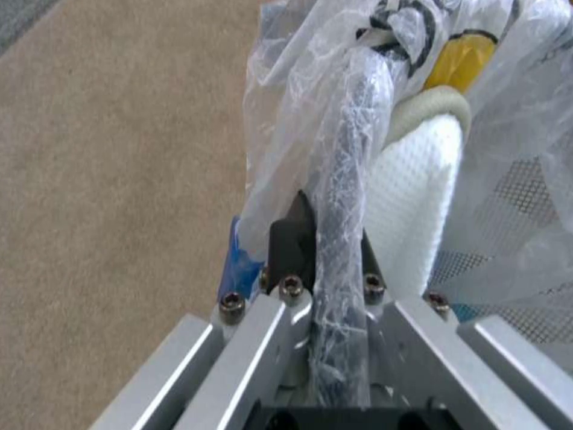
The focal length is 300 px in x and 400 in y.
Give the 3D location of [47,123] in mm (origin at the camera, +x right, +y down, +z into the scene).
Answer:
(-359, -103, 436)

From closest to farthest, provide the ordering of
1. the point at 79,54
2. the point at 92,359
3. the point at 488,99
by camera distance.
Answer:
the point at 488,99
the point at 92,359
the point at 79,54

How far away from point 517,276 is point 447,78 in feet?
0.459

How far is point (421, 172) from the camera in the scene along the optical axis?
0.132 m

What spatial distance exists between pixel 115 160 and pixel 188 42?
0.227m

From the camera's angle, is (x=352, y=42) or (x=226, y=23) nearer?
(x=352, y=42)

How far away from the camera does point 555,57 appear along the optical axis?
0.482ft

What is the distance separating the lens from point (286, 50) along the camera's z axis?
132mm

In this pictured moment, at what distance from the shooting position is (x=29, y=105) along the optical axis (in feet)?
1.441

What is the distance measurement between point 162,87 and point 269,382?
1.696 ft

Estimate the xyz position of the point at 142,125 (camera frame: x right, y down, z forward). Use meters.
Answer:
(-0.233, -0.109, 0.473)

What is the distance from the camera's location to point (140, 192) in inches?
17.16

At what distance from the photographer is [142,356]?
1.198ft

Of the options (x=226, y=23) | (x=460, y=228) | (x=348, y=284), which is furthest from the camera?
(x=226, y=23)

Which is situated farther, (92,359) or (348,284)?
(92,359)

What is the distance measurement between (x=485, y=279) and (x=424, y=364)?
0.608 ft

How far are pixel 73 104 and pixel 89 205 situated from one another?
0.463 ft

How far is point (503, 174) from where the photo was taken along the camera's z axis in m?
0.191

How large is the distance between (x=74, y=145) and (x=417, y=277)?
488 mm

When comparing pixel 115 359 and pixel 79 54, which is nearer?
pixel 115 359

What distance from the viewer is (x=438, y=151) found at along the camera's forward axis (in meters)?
0.129

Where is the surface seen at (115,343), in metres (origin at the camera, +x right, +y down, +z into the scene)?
(-0.213, 0.120, 0.363)

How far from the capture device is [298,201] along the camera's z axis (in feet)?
0.397
